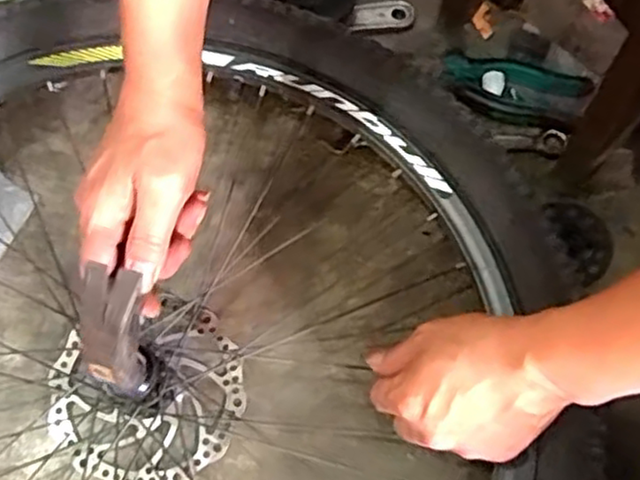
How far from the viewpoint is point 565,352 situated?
1.176 ft

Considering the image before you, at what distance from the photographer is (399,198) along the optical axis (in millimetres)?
606

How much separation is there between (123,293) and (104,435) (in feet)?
0.69

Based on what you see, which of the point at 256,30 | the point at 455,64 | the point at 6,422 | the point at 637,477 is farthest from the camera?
the point at 455,64

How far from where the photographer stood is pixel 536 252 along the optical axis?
1.691 feet

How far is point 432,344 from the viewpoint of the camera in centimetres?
42.9

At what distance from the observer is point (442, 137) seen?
55.1cm

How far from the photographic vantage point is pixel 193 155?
1.279 ft

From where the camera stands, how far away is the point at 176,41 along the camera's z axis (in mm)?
378

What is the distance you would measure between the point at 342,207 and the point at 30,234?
0.27 metres

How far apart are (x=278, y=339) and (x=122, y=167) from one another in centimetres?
22.3

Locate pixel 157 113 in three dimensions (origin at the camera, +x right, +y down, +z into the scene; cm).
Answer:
(-9.2, -7.1, 38.5)

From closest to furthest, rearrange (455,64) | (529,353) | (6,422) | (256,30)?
(529,353)
(6,422)
(256,30)
(455,64)

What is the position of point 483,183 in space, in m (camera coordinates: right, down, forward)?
(0.126, -0.043, 0.539)

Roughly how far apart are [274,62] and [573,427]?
0.36 m

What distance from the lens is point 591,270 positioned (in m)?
0.59

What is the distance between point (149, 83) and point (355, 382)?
0.947 feet

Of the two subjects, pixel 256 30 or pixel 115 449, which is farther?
pixel 256 30

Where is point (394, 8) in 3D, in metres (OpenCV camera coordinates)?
(0.070, -0.219, 0.666)

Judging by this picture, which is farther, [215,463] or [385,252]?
[385,252]

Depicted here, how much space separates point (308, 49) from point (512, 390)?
32.7 centimetres

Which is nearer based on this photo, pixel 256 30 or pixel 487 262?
pixel 487 262

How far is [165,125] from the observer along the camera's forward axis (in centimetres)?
38.4
